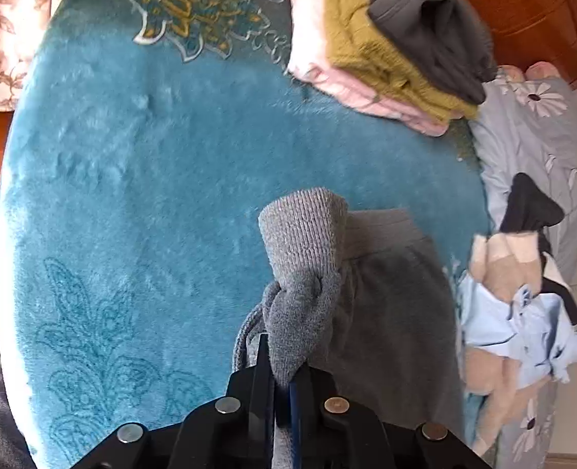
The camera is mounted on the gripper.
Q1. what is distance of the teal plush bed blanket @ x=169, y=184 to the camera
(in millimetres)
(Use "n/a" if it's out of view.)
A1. Around 196 mm

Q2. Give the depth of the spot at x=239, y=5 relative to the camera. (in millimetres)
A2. Around 266 mm

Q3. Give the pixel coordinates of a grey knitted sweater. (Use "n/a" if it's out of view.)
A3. x=373, y=308

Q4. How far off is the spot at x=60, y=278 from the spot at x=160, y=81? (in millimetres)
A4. Around 154 mm

